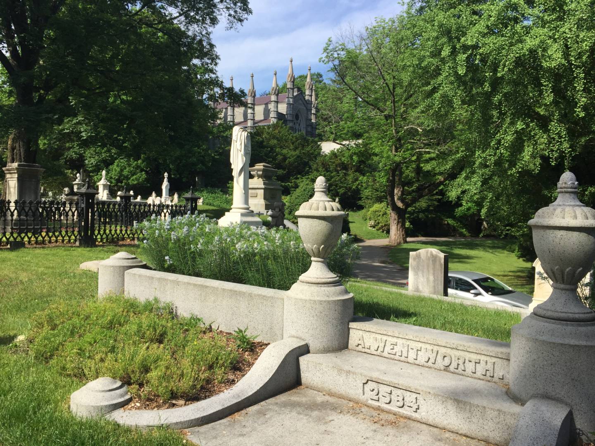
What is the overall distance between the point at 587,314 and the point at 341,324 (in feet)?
6.99

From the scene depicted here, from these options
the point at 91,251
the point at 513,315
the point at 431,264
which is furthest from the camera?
the point at 91,251

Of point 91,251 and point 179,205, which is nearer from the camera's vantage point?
point 91,251

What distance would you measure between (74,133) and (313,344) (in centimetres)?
2247

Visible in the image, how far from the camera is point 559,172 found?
42.0 feet

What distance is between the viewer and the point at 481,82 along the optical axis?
38.8 ft

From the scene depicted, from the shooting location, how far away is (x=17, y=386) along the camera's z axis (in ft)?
13.4

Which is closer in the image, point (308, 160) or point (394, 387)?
point (394, 387)

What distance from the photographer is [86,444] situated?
3.10 m

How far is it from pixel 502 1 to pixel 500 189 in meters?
5.03

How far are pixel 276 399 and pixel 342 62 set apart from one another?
2306 cm

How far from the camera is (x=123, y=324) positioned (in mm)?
5441

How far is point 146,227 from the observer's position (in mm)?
8367

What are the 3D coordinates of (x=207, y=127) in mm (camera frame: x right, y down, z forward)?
(-4830, -5141, 25266)

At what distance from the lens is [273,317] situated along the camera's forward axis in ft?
17.1

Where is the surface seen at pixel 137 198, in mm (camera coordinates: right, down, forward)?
(-14933, -2254, 43844)

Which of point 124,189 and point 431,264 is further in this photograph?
point 124,189

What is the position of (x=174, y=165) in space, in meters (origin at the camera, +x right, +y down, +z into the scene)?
(-11.43, -5.36, 43.72)

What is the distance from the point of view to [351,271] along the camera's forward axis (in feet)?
22.5

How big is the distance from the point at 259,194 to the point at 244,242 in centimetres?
1686

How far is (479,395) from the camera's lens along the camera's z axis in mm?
3637

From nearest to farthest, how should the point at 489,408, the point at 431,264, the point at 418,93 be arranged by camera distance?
the point at 489,408
the point at 431,264
the point at 418,93

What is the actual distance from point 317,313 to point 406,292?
19.2 feet
